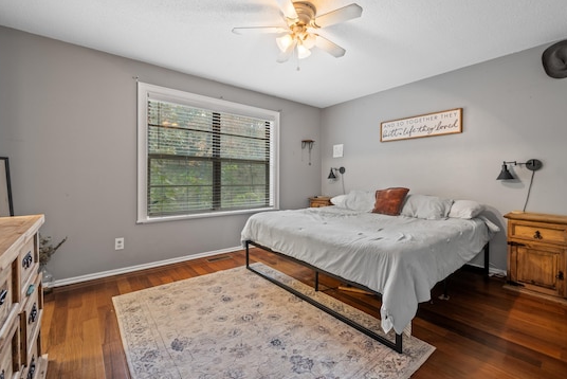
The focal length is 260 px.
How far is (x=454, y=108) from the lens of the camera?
322 cm

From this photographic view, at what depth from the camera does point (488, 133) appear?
2971 millimetres

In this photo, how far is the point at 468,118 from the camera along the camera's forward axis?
3.12 metres

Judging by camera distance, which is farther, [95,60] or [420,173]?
[420,173]

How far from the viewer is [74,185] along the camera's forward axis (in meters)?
2.70

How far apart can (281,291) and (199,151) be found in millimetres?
2139

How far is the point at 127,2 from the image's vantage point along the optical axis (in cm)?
197

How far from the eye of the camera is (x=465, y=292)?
2554 mm

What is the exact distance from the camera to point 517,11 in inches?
80.2

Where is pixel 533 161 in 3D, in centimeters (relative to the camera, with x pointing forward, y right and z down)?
(267, 257, -29)

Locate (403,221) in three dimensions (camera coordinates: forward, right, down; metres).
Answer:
(2.81, 1.29, 0.34)

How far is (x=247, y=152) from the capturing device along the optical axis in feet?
13.3

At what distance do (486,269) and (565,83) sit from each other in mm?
2026

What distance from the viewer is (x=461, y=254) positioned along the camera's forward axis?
2.29 metres

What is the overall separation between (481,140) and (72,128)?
14.7ft

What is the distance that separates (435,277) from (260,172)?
116 inches

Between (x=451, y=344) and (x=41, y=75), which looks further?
(x=41, y=75)

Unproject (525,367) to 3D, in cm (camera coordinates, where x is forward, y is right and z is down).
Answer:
(156, 141, 104)

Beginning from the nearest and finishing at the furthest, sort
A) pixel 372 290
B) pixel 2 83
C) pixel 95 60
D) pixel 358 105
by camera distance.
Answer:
1. pixel 372 290
2. pixel 2 83
3. pixel 95 60
4. pixel 358 105

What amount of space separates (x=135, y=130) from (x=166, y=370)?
2495 millimetres

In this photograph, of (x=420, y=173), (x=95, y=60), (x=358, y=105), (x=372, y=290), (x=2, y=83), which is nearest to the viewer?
(x=372, y=290)

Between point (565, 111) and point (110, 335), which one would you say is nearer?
point (110, 335)

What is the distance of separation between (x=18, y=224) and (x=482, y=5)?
321 centimetres
